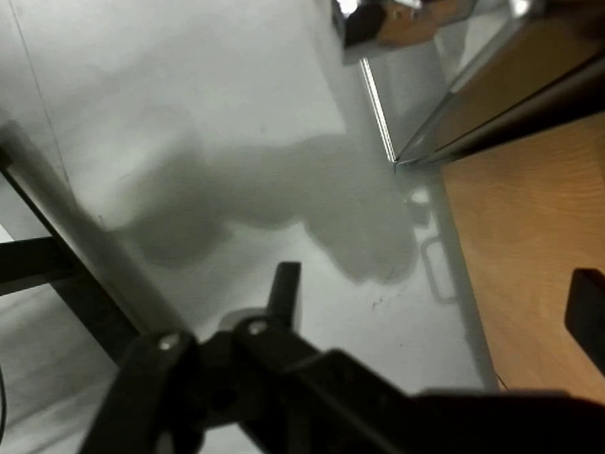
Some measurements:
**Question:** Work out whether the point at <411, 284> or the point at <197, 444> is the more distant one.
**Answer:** point at <411, 284>

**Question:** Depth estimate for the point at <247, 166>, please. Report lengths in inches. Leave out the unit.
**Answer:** 37.6

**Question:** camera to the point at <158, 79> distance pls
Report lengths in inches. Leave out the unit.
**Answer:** 38.2

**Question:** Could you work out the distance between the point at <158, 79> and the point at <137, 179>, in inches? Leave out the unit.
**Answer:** 7.7

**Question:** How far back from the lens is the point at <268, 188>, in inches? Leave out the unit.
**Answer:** 37.5

